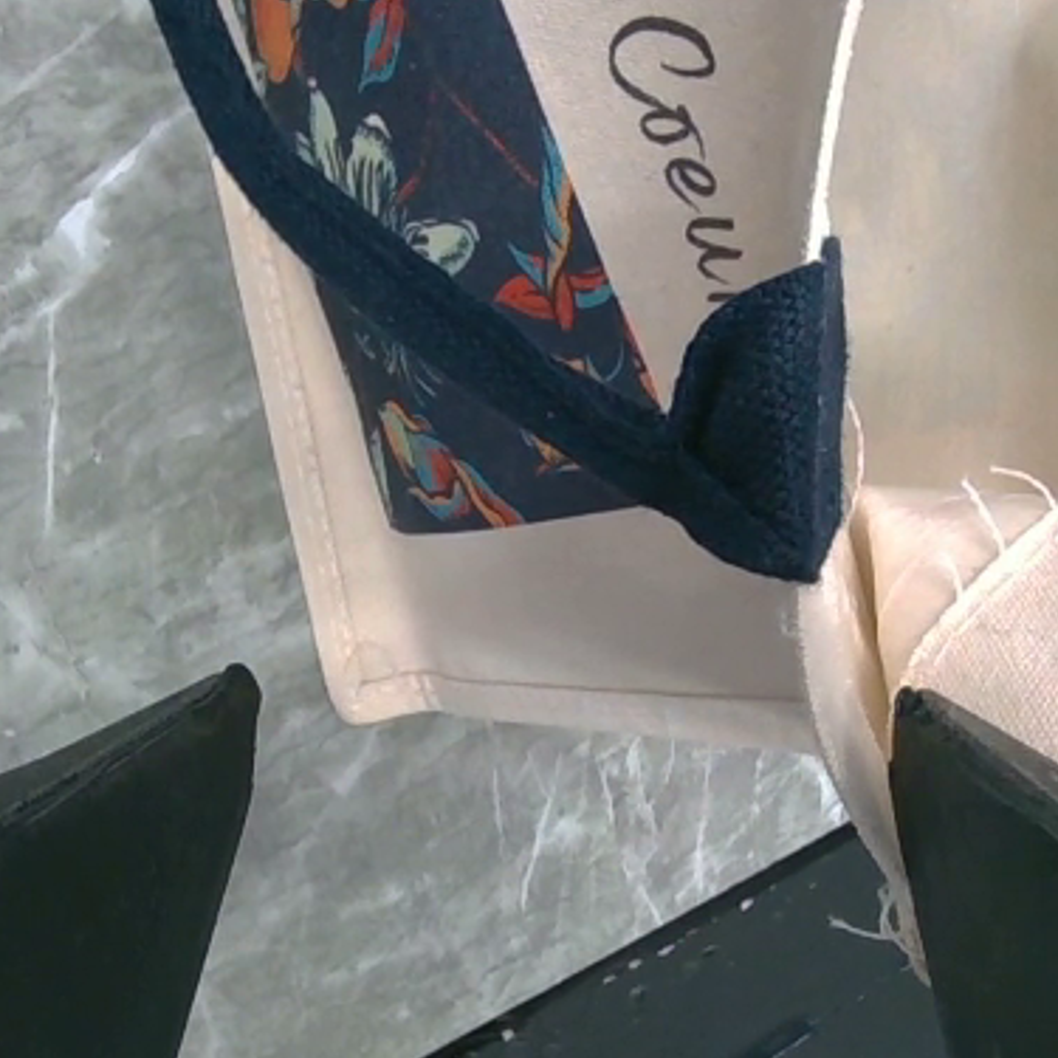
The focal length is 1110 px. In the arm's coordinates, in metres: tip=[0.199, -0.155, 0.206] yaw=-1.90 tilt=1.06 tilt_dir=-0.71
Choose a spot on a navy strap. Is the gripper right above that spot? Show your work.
Navy strap: pixel (740, 461)
Spot straight below the gripper: (209, 667)
Offset right in the picture: about 0.005 m
Offset up in the picture: about 0.030 m
Picture right, in the arm's axes = (cos(yaw), sin(yaw)) = (cos(-1.90), sin(-1.90)) = (-0.323, -0.946)
Picture up, in the arm's axes = (-sin(yaw), cos(yaw)) = (0.946, -0.323)
Move = offset right * picture right + offset up * picture up = 0.005 * (-0.323, -0.946) + 0.030 * (0.946, -0.323) = (0.027, -0.014) m
Goal = tip + move = (0.199, -0.155) + (0.027, -0.014) = (0.226, -0.169) m
Length of the move = sqrt(0.027^2 + (-0.014)^2) = 0.030 m
Lined up (within 0.02 m)? 0.030 >= 0.02, so no
